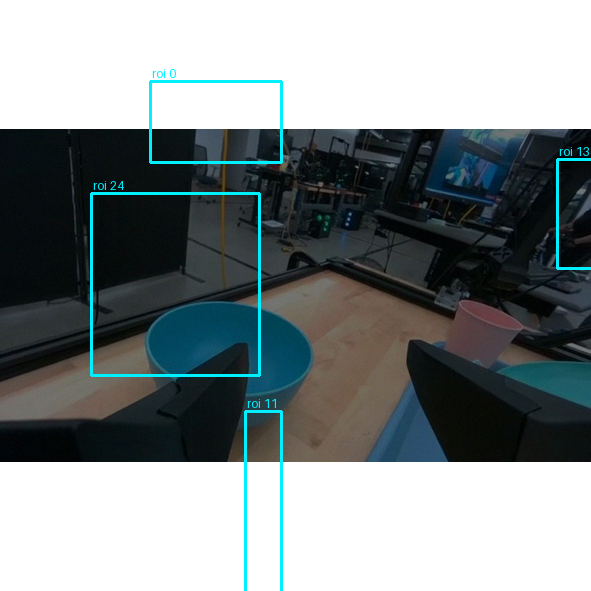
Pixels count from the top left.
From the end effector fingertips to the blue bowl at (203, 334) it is 255 mm.
